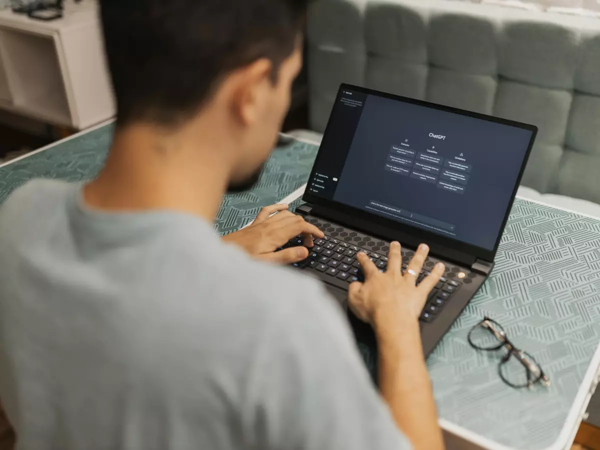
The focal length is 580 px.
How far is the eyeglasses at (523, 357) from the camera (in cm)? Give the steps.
Endpoints: (483, 316), (546, 386)
Actual span ≈ 13.2 cm
Span in pixels = √((546 - 483)² + (386 - 316)²) = 94 px
Distance = focal length · actual span / span in pixels = 580 · 13.2 / 94 = 81.4 cm
